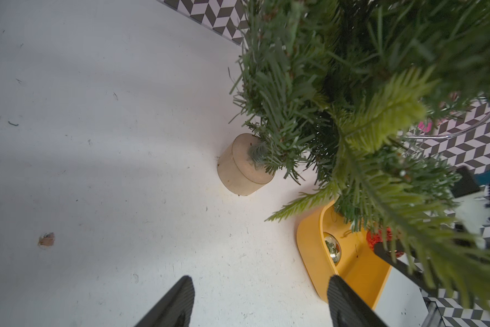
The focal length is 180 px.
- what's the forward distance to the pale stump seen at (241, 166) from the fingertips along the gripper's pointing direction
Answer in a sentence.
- Along where the gripper points, the separation between its tips and the pale stump seen at (241, 166) is 17.3 cm.
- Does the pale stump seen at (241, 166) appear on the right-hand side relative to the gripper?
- nope
